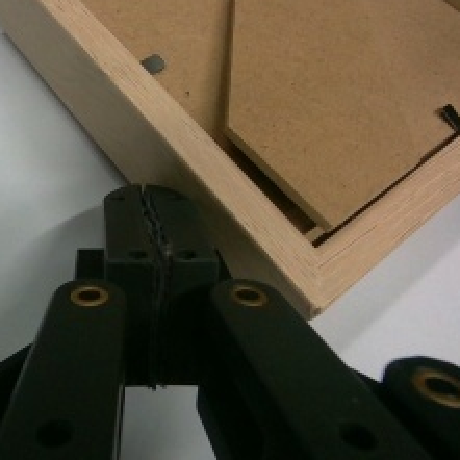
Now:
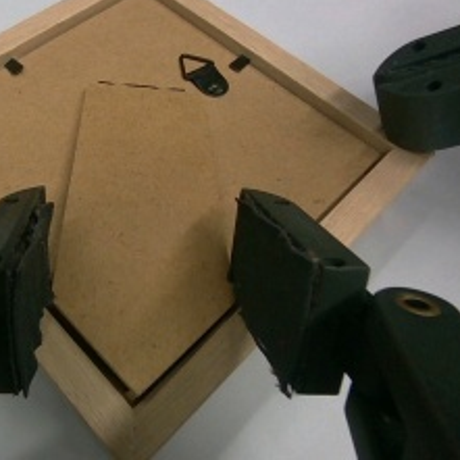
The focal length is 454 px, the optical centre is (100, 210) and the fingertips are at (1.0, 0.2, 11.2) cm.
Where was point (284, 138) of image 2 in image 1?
[438, 38]
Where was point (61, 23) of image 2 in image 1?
out of view
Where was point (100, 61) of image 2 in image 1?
out of view
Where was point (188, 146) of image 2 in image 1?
[348, 24]
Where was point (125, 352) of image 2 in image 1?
[314, 186]
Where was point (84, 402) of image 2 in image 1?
[263, 235]
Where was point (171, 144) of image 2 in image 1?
[332, 19]
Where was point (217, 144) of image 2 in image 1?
[374, 31]
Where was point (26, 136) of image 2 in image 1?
out of view
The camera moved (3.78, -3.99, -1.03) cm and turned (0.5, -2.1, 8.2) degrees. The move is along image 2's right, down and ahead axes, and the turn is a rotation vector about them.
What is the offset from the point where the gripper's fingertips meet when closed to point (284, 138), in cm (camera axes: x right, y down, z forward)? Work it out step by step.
Same point in image 1: (438, 38)
Lens distortion: small
With the camera's turn undone = (438, 38) rotated by (-0.5, 2.1, -8.2) degrees = (434, -11)
Disparity in x = 434 - 284 = 150 px
Pixels from centre = 434 - 100 = 334 px
Depth = (focal length · move right - pixels from centre · move ahead) / disparity = (454 · 3.78 - 334 · (-1.03)) / 150 = (1716.12 - (-344.02)) / 150 = 2060.14 / 150 = 13.7 cm
Right of the camera = (x - centre x) · depth / focal length = (284 - 100) · 13.7 / 454 = 5.6 cm
Down from the camera = (y - centre y) · depth / focal length = (138 - 210) · 13.7 / 454 = -2.2 cm
From the fingertips = (right, down, depth) - fingertips = (5.6, -2.2, 13.7) - (1.0, 0.2, 11.2) = (4.6, -2.4, 2.5) cm
Between the fingers? no
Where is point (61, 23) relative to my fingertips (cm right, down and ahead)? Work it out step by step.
Same point in image 1: out of view, so can't triangulate
Depth ≈ 15.3 cm
Right of the camera = (x - centre x) · depth / focal length = (61 - 100) · 15.3 / 454 = -1.3 cm
Down from the camera = (y - centre y) · depth / focal length = (23 - 210) · 15.3 / 454 = -6.3 cm
From the fingertips = (right, down, depth) - fingertips = (-1.3, -6.3, 15.3) - (1.0, 0.2, 11.2) = (-2.3, -6.5, 4.1) cm
Between the fingers? no
